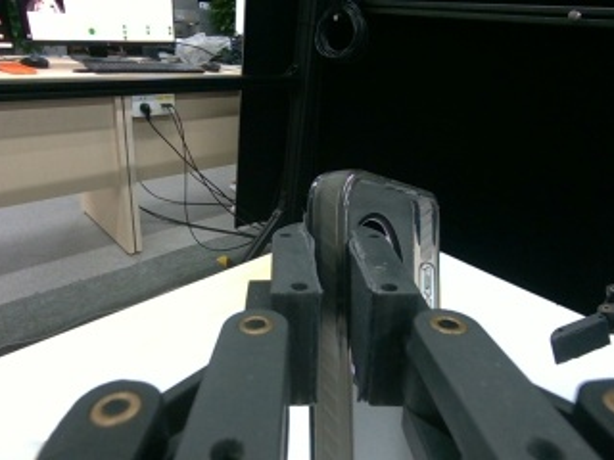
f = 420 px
[request] How far do you reckon point [8, 365] is from the dark phone case near [394, 207]?
[reply] roughly 43.0cm
[request] Point [440, 146] vs the dark phone case near [394, 207], which is nearer the lens?
[reply] the dark phone case near [394, 207]
[request] In this picture, how far from the camera is point [8, 365]?
[reply] roughly 38.9cm
